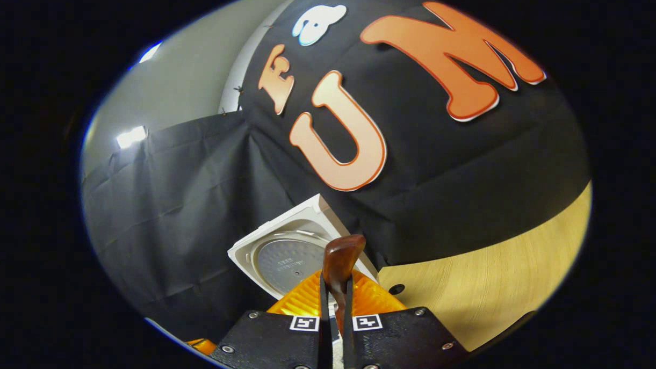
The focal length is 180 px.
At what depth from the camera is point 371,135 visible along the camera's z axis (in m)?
0.369

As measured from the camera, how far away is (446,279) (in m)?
0.318

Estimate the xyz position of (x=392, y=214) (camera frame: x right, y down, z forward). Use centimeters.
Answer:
(17.6, 9.2, 44.4)

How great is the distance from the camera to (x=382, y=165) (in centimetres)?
38.9

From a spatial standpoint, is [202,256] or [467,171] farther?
[202,256]

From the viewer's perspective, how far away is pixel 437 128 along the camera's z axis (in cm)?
26.3

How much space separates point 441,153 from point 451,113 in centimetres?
9.4

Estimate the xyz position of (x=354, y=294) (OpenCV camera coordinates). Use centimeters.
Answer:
(1.6, 8.0, 8.9)

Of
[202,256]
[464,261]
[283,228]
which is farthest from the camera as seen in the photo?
[202,256]

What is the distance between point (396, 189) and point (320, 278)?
34.2cm

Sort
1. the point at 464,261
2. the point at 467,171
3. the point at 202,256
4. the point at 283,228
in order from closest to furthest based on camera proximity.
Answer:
1. the point at 283,228
2. the point at 467,171
3. the point at 464,261
4. the point at 202,256

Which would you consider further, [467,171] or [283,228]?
[467,171]

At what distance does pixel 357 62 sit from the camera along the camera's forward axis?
0.952 feet

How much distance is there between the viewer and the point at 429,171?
317 mm

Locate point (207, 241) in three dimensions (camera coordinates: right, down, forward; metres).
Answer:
(-0.575, 0.299, 0.632)

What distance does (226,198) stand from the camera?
0.747 meters

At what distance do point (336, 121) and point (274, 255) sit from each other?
37.3 cm

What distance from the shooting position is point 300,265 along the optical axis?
0.227 metres

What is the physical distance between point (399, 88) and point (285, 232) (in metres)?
0.349

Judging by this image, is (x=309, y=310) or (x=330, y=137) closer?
(x=309, y=310)

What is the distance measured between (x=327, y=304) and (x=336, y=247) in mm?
42

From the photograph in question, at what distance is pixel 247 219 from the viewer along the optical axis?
778 mm

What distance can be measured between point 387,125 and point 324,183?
310 millimetres
